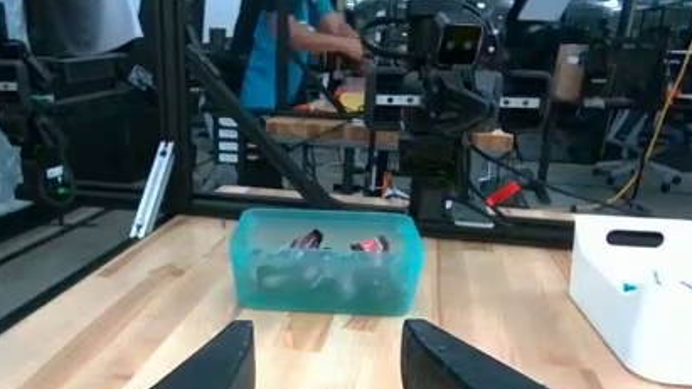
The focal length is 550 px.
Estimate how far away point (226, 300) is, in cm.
54.9
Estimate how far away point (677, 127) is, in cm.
387.1
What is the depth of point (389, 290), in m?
0.504
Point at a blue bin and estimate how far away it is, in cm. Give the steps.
Location: (332, 278)
Edge pixels: (232, 258), (420, 265)
Span in the image = √((420 − 232)² + (265 − 258)²) = 188 px
Physical span ≈ 17.2 cm
Depth = focal length × physical span ÷ span in the image = 550 × 17.2 ÷ 188 = 50.3 cm
